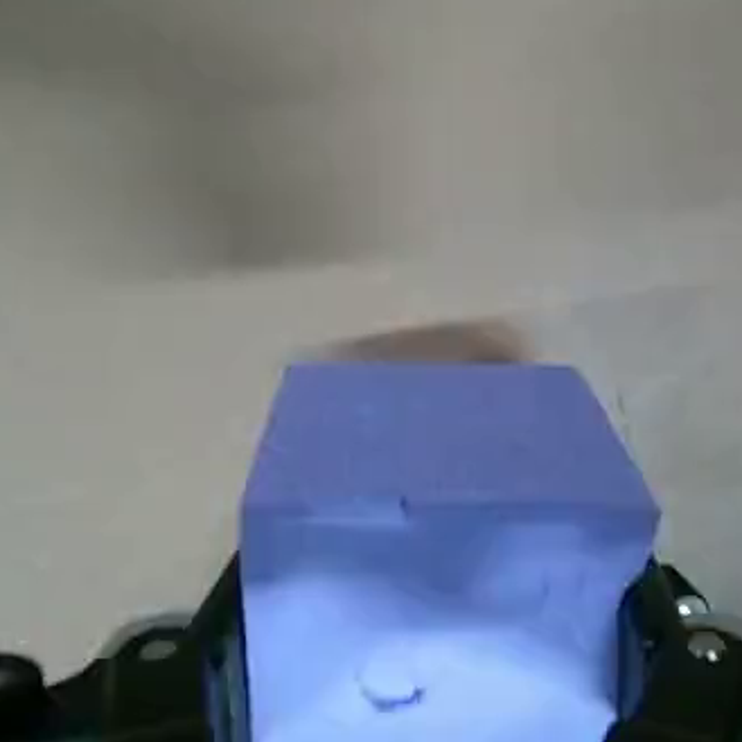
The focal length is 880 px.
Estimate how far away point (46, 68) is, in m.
0.259
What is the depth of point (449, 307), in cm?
29.6
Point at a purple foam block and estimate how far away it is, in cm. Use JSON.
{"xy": [449, 519], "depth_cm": 12.3}
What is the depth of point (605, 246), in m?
0.303
